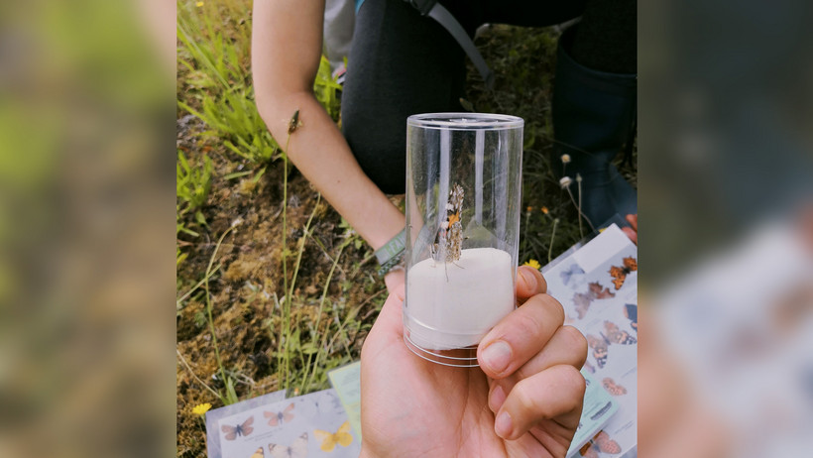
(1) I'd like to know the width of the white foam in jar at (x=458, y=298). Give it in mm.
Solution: The span of the white foam in jar at (x=458, y=298) from edge to edge is 44 mm.
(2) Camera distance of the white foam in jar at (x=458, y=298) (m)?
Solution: From the viewpoint of this photo, the white foam in jar at (x=458, y=298) is 0.213 m away.
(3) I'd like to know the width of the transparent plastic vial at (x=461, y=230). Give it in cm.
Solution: For the transparent plastic vial at (x=461, y=230), the width is 4.2 cm.
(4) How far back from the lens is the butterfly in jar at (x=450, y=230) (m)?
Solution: The depth of the butterfly in jar at (x=450, y=230) is 0.228 m.
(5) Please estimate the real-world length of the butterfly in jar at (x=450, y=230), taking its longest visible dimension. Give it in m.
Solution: The longest measurement of the butterfly in jar at (x=450, y=230) is around 0.036 m.
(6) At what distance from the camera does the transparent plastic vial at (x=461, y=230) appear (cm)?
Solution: The estimated depth of the transparent plastic vial at (x=461, y=230) from the camera is 23.2 cm.
